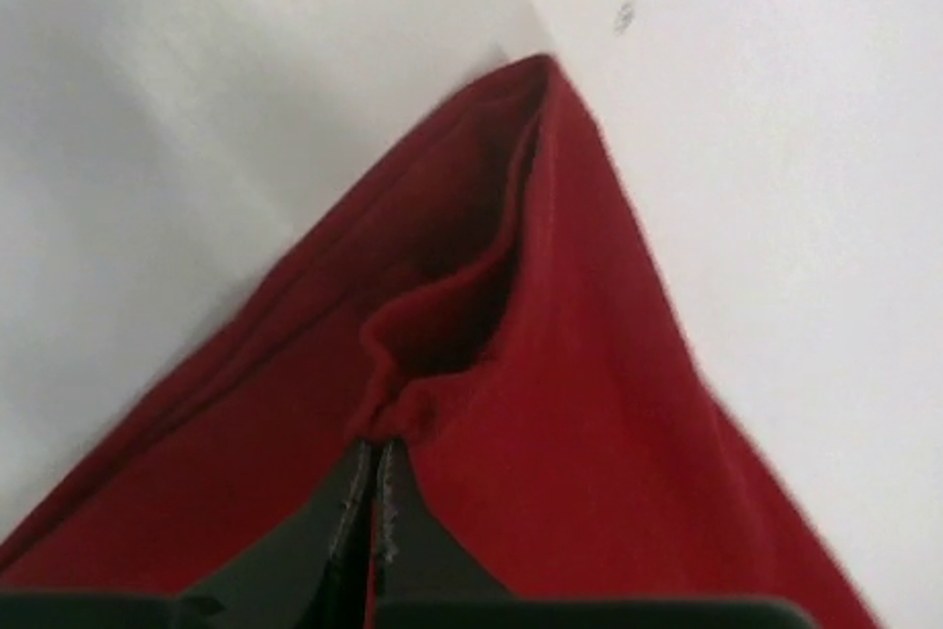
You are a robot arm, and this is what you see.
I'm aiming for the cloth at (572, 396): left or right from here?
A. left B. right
B
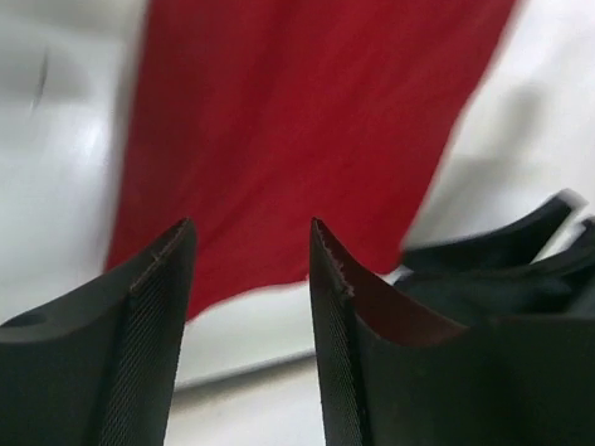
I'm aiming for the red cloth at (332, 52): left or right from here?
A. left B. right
B
